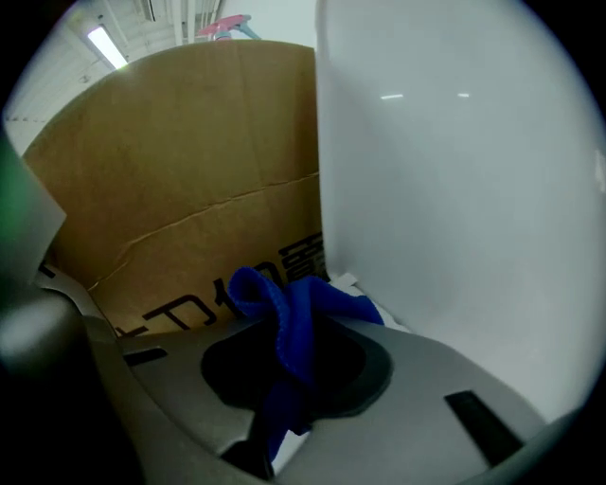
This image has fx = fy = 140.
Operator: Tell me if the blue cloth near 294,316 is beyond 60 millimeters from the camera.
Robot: yes
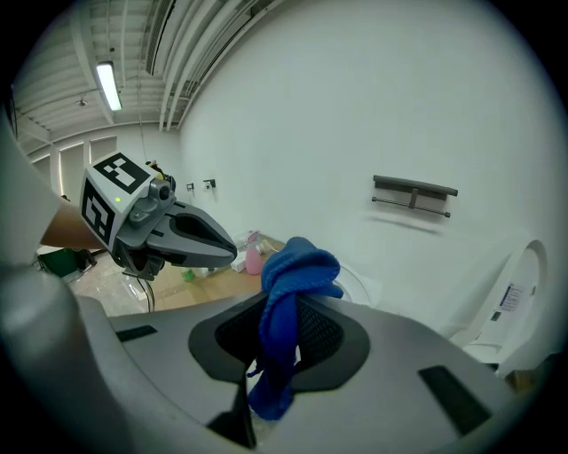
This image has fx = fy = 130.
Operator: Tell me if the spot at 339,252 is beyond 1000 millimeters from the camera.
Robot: no
